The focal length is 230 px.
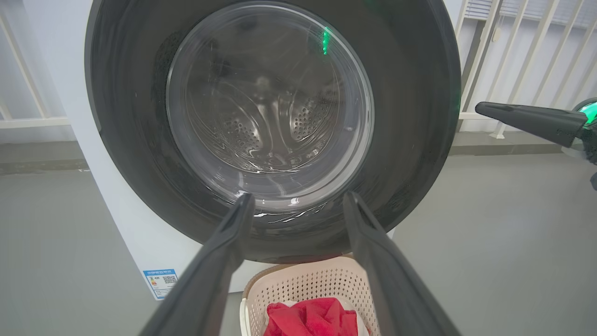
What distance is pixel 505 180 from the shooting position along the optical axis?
4.214 feet

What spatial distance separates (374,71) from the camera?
33.4 centimetres

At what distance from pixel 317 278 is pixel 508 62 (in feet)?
5.493

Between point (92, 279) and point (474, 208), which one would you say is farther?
point (474, 208)

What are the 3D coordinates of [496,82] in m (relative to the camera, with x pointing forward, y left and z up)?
(1.316, -1.185, 0.583)

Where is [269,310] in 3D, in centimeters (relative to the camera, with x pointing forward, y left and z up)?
(48.8, 6.4, -28.4)

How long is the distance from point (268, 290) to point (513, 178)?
159.7 cm

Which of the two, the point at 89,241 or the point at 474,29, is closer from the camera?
the point at 89,241

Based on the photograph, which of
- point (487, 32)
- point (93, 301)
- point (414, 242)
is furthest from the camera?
point (487, 32)

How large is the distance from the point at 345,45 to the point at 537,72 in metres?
1.772

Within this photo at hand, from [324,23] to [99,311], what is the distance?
73.5 centimetres

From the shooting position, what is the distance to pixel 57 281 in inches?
20.83

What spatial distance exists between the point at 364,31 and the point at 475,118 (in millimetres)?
1509

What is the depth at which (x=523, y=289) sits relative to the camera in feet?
2.239

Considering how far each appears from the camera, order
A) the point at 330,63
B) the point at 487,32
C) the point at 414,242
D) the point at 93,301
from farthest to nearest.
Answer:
the point at 487,32
the point at 414,242
the point at 93,301
the point at 330,63

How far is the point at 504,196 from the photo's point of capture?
116.0 centimetres

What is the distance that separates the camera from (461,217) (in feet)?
3.174

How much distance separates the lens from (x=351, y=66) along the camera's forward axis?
13.55 inches

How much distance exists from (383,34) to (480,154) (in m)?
1.646

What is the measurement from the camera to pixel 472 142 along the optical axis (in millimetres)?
1508

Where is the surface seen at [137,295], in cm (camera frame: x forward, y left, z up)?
(53.6, 39.2, -28.2)

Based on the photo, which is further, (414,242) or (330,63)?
(414,242)

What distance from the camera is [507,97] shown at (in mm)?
1375
